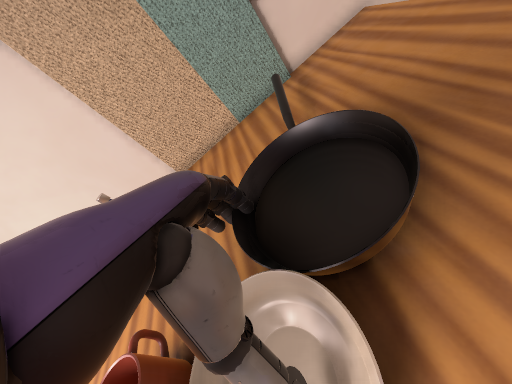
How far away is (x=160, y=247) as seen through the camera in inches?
4.50

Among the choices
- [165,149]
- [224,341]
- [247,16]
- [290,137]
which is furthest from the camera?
[165,149]

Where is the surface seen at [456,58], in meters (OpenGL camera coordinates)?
(0.299, 0.199, -0.321)

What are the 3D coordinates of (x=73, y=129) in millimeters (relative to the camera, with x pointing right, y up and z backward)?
(-485, 166, -572)

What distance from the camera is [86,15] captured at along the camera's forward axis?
1.466 feet

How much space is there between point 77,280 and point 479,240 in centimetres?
29.1

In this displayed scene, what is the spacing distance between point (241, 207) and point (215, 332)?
0.715ft

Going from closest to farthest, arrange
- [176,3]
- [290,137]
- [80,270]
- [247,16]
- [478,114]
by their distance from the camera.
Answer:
[80,270] < [478,114] < [290,137] < [176,3] < [247,16]

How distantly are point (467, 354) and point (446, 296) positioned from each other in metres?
0.041

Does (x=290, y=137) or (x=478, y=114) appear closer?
(x=478, y=114)

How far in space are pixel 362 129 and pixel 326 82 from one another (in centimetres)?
23.7

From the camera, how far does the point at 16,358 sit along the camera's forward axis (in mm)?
61

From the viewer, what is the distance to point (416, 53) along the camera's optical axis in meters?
0.377

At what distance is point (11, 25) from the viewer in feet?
1.398

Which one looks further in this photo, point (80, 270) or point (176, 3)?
point (176, 3)

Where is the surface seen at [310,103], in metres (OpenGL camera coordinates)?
(0.124, 0.202, -0.490)

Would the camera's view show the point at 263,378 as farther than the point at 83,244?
Yes

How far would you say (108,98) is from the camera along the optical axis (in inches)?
21.19

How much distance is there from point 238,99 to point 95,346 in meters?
0.640

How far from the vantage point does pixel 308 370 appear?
0.211 m

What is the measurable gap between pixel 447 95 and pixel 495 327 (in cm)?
28.2

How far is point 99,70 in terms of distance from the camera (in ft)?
1.649

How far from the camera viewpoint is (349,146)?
34.3 centimetres
